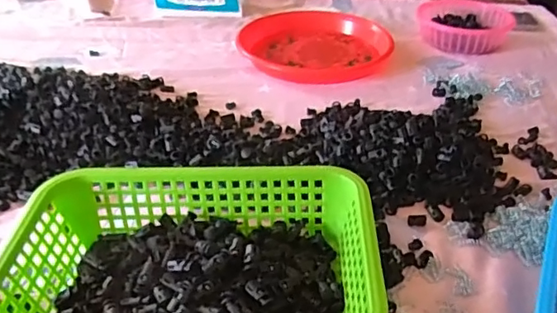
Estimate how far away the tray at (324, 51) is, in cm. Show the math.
Edges: (236, 46), (394, 46)
Real size ≈ 26.5 cm
Size in the image = 394 - 236 = 158 px
Focal length ≈ 540 px
Depth = focal length × real size / size in the image = 540 × 26.5 / 158 = 90.6 cm
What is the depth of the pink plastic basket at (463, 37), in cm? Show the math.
Edges: (416, 15), (516, 23)
Real size ≈ 18.2 cm
Size in the image = √((516 - 416)² + (23 - 15)²) = 100 px
Depth = focal length × real size / size in the image = 540 × 18.2 / 100 = 98.3 cm
